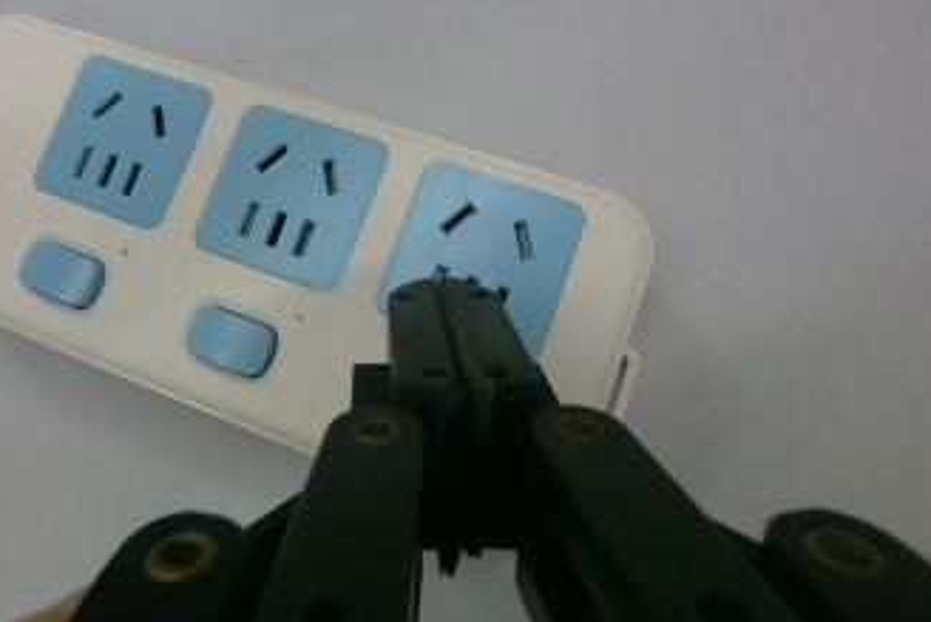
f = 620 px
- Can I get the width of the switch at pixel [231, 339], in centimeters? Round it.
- 1 centimeter.
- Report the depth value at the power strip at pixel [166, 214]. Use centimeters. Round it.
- 13 centimeters.
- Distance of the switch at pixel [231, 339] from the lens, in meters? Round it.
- 0.13 meters.
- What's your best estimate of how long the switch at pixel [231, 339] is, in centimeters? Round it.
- 2 centimeters.
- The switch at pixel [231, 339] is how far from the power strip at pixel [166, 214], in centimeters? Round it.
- 3 centimeters.
